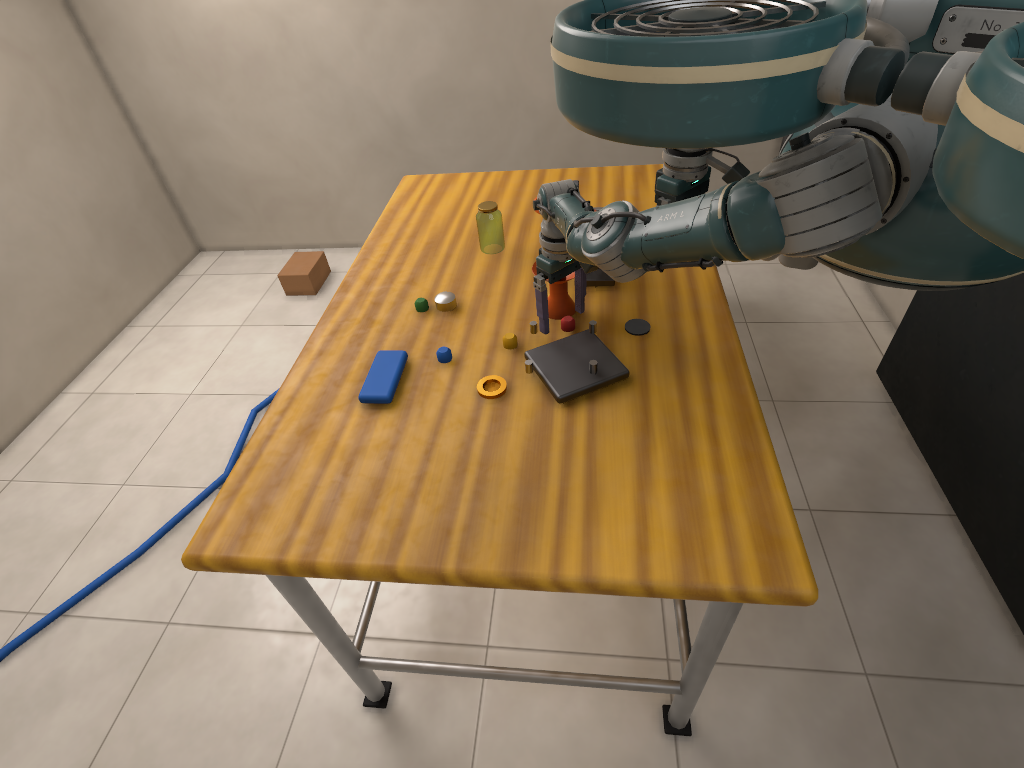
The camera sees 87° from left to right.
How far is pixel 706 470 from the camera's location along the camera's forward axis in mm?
786

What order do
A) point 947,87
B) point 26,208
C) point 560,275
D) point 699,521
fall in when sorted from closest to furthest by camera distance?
point 947,87 < point 699,521 < point 560,275 < point 26,208

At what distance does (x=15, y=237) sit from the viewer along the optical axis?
82.63 inches

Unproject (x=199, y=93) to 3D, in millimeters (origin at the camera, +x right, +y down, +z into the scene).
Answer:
(-1443, -1341, 2499)

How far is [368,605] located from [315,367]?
0.59 metres

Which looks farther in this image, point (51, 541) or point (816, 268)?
point (816, 268)

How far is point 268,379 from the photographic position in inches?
87.91

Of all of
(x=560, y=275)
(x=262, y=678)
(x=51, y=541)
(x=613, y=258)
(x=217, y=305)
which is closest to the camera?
(x=613, y=258)

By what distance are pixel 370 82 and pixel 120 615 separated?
7.281ft

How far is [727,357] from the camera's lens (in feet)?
3.13

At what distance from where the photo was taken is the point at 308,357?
105.7cm

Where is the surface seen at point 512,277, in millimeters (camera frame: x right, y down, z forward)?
(1, -236, 1201)

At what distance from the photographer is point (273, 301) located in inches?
104.74

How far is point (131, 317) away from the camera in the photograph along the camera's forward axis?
263.9 centimetres

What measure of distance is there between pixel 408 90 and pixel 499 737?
8.025 feet

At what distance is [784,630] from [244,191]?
118.60 inches

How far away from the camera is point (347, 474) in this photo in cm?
83.7

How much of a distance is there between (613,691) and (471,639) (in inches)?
14.65

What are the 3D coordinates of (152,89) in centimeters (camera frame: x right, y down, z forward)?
(-166.5, -136.4, 250.8)

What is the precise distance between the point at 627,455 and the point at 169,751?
1324 mm

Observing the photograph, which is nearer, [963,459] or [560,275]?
[560,275]

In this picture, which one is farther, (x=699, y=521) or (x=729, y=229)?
(x=699, y=521)

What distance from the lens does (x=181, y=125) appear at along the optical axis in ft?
8.57
